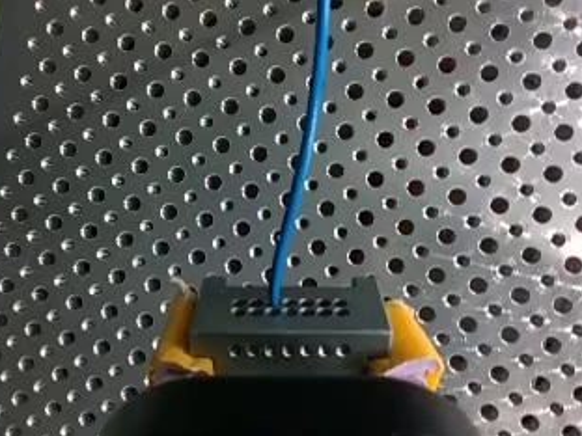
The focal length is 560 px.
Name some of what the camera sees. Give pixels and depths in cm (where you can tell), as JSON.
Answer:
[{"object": "cable", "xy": [306, 153]}, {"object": "connector", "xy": [290, 327], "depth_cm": 11.8}]

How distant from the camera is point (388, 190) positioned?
0.280 m

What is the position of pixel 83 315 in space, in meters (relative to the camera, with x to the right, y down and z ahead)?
(-0.112, 0.053, 0.300)

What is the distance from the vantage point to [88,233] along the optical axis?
0.994ft

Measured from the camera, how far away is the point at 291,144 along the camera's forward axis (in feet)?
0.933

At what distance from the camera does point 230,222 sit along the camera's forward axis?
29.0 centimetres

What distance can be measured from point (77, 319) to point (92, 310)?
10 mm

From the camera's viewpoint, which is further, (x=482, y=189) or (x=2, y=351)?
(x=2, y=351)

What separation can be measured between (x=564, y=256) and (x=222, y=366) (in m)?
0.211

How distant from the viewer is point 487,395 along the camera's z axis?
278 mm

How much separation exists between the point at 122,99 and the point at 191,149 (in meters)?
0.045

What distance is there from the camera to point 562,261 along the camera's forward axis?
0.272 m

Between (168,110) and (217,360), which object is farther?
(168,110)

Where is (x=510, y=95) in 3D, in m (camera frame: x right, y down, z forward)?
(0.105, -0.058, 0.273)

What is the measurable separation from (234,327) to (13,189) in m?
0.232

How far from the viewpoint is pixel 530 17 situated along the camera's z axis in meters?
0.272

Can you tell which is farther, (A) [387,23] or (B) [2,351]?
(B) [2,351]

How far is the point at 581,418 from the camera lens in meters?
0.273
